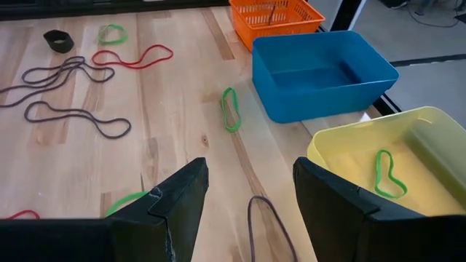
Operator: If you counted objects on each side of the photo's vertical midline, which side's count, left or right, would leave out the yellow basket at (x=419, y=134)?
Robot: left
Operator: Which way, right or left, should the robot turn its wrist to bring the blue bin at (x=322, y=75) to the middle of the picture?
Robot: right
